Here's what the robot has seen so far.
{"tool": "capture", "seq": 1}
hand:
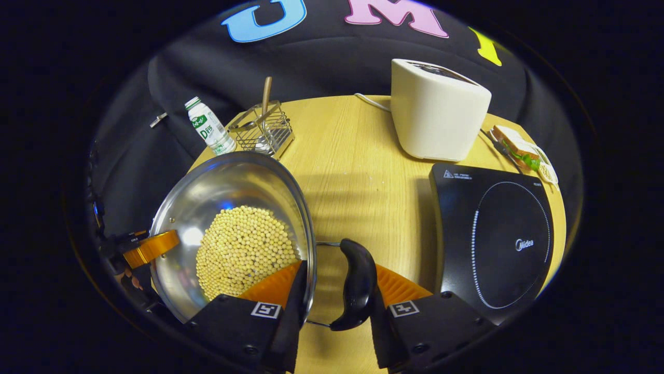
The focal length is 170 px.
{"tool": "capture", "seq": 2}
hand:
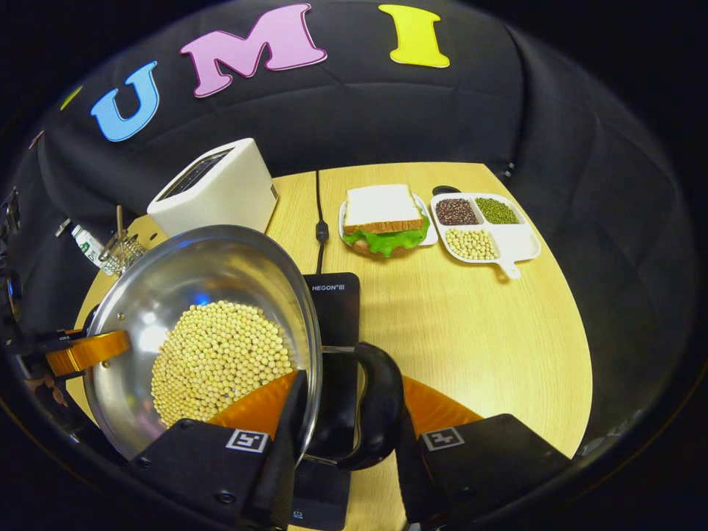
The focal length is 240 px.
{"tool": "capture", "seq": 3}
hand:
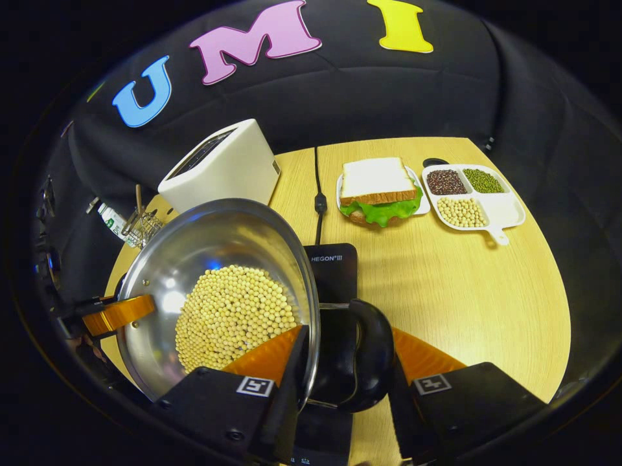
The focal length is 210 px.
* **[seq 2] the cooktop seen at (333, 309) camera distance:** 22.8 cm
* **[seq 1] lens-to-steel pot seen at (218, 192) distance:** 21.3 cm
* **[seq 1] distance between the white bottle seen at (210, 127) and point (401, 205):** 42.6 cm
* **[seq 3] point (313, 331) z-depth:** 10.7 cm
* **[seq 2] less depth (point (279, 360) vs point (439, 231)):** point (279, 360)
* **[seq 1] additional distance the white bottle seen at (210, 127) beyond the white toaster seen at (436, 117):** 10.7 cm
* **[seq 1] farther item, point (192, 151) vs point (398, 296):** point (192, 151)
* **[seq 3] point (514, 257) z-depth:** 17.7 cm
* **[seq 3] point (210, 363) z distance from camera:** 15.8 cm
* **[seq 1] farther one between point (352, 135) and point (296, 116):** point (296, 116)
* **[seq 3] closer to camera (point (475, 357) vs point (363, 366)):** point (363, 366)
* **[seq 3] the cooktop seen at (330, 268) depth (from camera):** 21.4 cm
